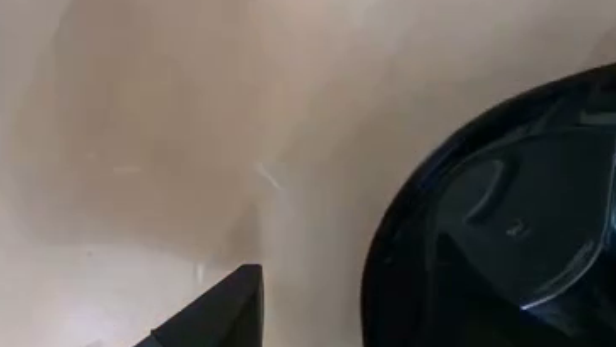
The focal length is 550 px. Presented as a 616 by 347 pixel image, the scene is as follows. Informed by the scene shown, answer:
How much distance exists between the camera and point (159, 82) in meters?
0.098

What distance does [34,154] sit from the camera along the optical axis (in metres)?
0.098

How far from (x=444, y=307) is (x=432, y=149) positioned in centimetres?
3.4

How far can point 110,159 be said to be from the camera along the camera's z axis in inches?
3.98

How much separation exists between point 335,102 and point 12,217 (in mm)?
64

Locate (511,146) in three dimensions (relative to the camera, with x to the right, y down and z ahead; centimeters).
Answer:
(4.0, -0.5, 10.9)

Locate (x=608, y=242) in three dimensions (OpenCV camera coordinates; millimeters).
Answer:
(62, 14, 112)

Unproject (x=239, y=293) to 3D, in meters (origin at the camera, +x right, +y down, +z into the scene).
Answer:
(-0.011, 0.020, 0.089)

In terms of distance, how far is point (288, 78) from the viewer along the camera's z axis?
0.103 m

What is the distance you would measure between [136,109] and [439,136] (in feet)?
0.198

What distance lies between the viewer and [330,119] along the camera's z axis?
10.8cm

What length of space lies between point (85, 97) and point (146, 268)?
0.119ft

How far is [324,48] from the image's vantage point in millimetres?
102

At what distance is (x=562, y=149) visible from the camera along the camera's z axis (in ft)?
0.354

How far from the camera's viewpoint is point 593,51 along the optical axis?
0.378ft

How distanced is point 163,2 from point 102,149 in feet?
0.094

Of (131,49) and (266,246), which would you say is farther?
(266,246)

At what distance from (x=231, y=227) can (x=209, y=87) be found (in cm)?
2.9

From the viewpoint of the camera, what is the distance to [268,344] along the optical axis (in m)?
0.125
